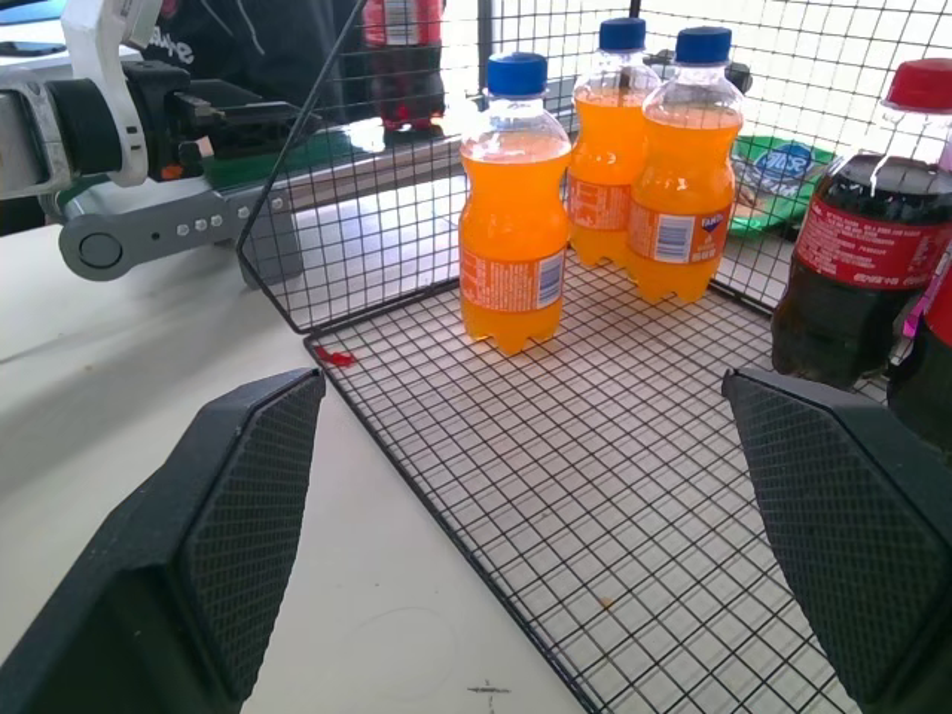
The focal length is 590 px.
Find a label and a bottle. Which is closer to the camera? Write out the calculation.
Label: at (851, 249), depth ≈ 26.9 cm
Bottle: at (513, 222), depth ≈ 30.5 cm
Comparison: 26.9 < 30.5
Closer to the camera: label
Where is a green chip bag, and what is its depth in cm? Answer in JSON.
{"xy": [778, 171], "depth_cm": 54.2}
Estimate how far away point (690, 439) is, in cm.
29.7
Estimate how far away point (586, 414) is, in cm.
31.5
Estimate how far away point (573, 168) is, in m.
0.41
